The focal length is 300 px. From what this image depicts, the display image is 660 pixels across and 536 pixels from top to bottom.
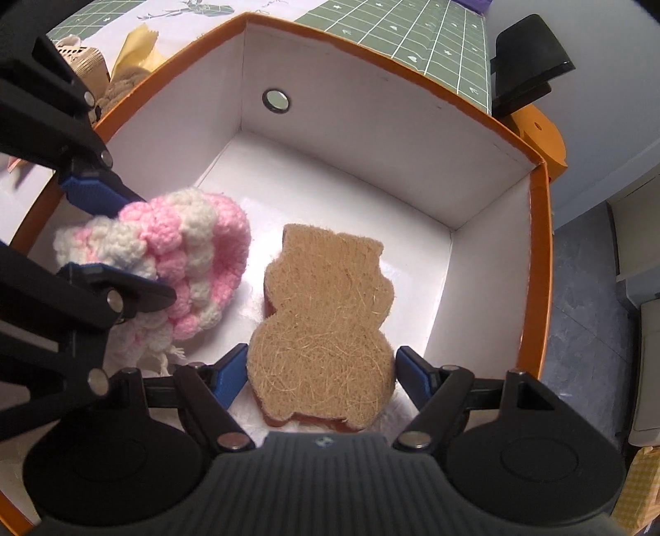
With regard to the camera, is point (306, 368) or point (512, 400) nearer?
point (512, 400)

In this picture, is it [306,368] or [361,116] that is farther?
[361,116]

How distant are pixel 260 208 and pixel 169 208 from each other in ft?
0.369

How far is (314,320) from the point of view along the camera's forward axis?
14.9 cm

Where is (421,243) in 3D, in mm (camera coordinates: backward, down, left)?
(-242, -27, -77)

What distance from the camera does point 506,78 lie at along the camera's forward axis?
1.318ft

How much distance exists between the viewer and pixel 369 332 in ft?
0.491

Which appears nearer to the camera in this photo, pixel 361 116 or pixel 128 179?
pixel 128 179

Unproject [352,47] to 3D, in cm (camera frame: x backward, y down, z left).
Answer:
(-14.0, -13.1, -1.5)

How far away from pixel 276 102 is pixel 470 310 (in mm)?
197

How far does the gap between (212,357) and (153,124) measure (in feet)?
0.478

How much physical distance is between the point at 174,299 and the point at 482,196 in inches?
8.18

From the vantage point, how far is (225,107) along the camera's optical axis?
19.3 cm

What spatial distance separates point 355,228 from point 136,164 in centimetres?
16.0

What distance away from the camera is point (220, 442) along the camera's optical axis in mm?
54

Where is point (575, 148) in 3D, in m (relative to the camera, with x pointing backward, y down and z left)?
(-0.827, -0.499, -0.969)

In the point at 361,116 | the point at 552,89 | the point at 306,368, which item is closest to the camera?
the point at 306,368

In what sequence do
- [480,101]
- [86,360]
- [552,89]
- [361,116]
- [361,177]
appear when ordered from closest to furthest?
[86,360] < [361,116] < [361,177] < [480,101] < [552,89]

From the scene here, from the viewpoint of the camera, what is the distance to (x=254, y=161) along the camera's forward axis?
0.235m

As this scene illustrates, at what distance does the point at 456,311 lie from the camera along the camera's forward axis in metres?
0.195

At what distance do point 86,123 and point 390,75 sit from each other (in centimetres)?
15.6

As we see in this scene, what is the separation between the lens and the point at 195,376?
0.275 ft

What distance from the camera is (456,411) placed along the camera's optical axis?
67 mm
